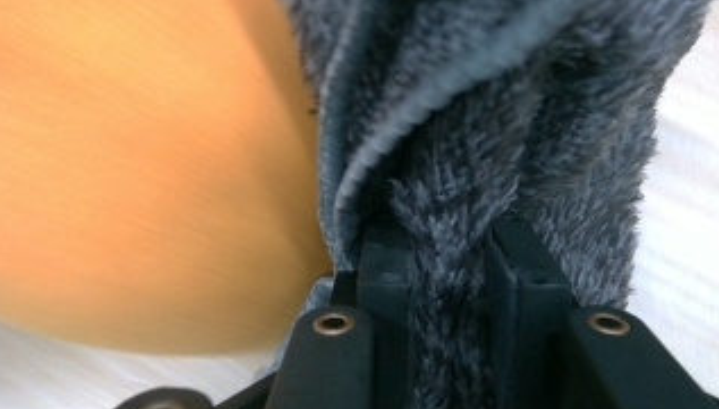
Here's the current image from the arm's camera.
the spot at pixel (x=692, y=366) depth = 143 mm
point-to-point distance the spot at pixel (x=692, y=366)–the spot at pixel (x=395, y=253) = 122 mm
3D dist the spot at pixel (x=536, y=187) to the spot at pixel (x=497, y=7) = 37 mm
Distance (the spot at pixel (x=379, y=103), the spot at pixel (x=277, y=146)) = 24 mm
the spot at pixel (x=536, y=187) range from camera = 98 mm
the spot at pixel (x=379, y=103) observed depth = 90 mm
